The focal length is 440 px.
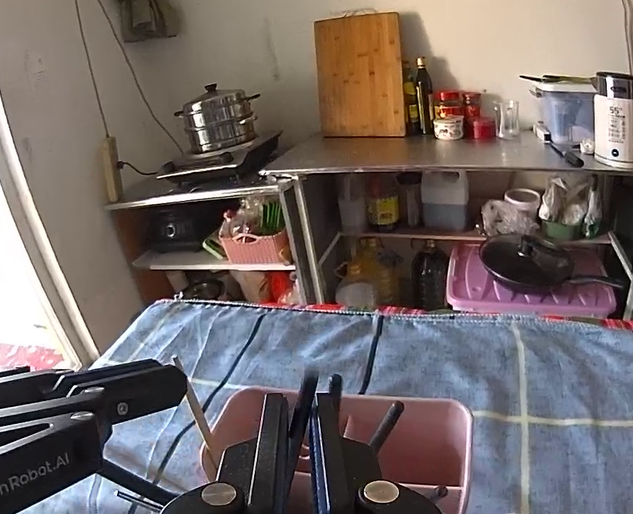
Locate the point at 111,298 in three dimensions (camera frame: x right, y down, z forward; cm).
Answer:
(-77.0, 14.6, 151.6)

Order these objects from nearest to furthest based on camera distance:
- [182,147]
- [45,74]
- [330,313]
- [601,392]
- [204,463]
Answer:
[204,463]
[601,392]
[330,313]
[45,74]
[182,147]

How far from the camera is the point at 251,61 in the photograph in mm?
1563

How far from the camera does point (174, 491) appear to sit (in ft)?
1.145

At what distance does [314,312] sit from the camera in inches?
22.86

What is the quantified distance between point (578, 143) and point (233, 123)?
42.80 inches

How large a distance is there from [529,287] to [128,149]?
57.70 inches

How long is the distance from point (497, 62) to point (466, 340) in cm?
120.2

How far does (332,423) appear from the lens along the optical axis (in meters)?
0.103

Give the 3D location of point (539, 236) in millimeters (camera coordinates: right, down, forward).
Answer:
(748, -83, 1332)

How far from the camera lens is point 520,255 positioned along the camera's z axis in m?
1.202

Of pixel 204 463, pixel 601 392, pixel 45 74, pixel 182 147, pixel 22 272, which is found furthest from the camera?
pixel 182 147

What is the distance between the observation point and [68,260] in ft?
4.354

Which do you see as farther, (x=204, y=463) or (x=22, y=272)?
(x=22, y=272)

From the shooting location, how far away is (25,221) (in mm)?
1224

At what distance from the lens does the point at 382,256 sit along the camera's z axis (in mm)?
1642

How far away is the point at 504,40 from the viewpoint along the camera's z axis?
4.089 ft

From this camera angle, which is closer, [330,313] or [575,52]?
[330,313]

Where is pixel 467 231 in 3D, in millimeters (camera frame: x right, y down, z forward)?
(515, -92, 1433)

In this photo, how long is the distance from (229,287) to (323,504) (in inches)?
66.24

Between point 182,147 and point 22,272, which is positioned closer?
point 22,272

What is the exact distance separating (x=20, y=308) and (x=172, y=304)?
2.413 m

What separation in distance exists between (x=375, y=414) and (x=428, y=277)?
140.0 cm
